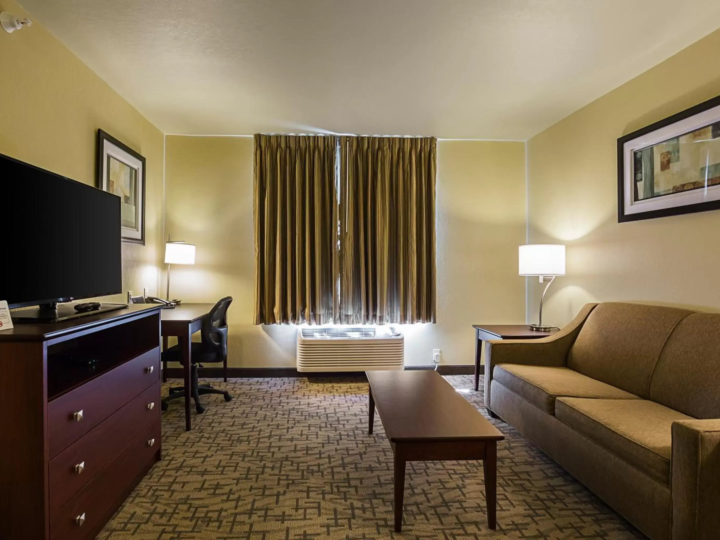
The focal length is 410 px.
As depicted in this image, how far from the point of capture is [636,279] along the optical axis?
2.86 m

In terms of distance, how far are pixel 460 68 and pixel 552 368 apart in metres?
2.20

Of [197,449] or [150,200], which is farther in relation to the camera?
[150,200]

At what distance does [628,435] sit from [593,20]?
7.03 feet

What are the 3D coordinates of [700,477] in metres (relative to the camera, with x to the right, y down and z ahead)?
(1.18, 0.72, 1.42)

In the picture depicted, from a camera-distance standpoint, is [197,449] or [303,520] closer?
[303,520]

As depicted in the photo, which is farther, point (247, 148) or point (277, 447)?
point (247, 148)

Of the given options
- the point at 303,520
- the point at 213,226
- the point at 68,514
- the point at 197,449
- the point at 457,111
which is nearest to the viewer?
the point at 68,514

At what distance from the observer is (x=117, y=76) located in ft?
9.70

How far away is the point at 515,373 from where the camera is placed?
2751 mm

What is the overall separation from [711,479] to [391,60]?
8.77 ft

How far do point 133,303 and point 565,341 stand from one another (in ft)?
9.93

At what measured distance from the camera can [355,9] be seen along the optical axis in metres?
2.18

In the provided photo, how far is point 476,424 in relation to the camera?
1.93m

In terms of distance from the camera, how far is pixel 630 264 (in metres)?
2.91

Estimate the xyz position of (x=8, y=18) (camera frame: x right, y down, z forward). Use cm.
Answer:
(-176, -126, 209)

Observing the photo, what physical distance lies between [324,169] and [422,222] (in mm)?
1144

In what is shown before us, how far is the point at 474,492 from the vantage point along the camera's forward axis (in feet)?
6.94

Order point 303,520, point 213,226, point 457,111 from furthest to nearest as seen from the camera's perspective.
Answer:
1. point 213,226
2. point 457,111
3. point 303,520

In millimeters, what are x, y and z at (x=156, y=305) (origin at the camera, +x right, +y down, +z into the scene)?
(-1164, 203, 2378)

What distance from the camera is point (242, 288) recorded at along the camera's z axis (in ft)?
14.0

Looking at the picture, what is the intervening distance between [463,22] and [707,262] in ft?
6.40

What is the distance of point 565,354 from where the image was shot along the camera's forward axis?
3067 millimetres
